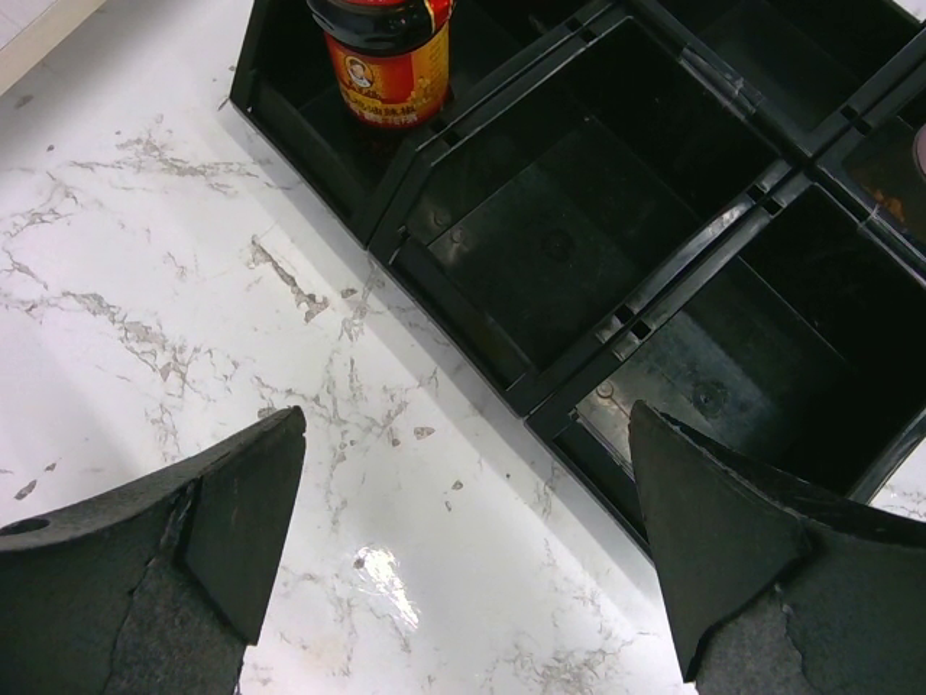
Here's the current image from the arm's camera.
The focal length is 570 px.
Question: How far should the hand move laterally to line up with the red-capped jar? Tell me briefly.
Answer: 1.3 inches to the left, approximately.

Question: how far ahead of the gripper tips is the red-capped jar along its axis
Tell me briefly.
Answer: Approximately 6.7 inches.

